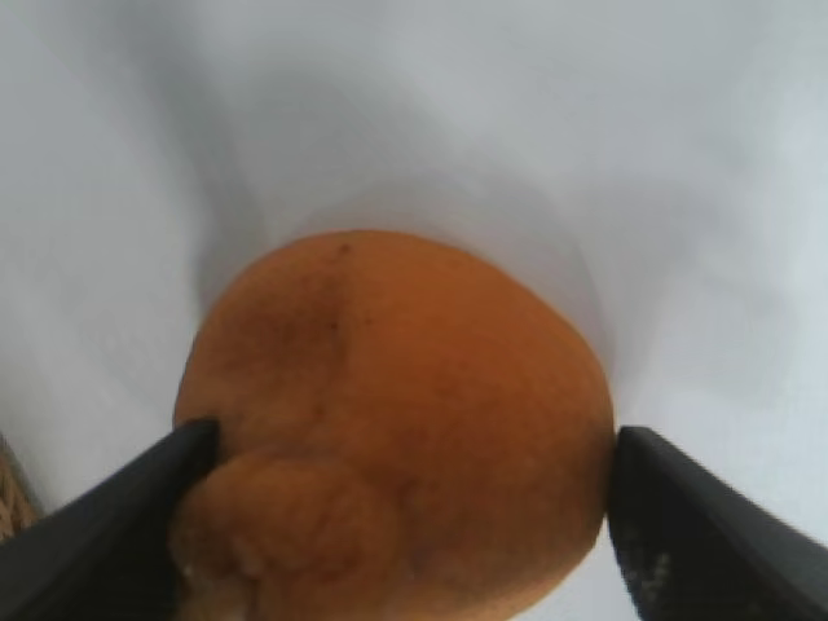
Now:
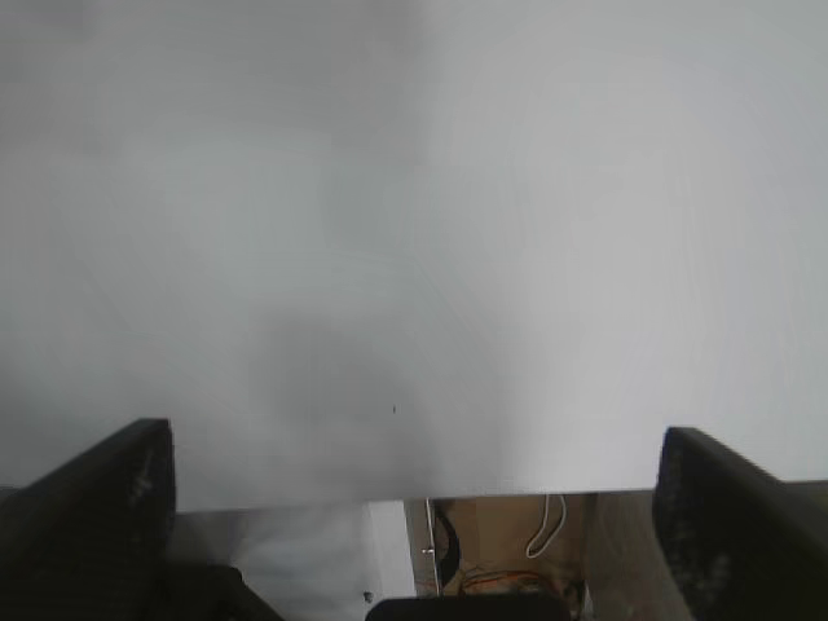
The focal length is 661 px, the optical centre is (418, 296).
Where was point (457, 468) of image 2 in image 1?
out of view
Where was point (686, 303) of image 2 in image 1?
out of view
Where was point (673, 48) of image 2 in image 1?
out of view
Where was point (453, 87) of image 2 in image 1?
out of view
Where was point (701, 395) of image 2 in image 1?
out of view
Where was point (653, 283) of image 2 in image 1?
out of view
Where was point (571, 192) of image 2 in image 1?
out of view
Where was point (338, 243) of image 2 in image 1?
out of view
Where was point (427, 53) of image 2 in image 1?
out of view
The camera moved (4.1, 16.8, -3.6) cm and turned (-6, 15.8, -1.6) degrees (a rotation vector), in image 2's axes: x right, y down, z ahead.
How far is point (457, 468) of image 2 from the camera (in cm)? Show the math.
Same point in image 1: out of view, so can't triangulate
Estimated depth ≈ 29.3 cm
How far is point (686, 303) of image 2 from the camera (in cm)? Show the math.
Same point in image 1: out of view, so can't triangulate
Estimated depth ≈ 26.1 cm
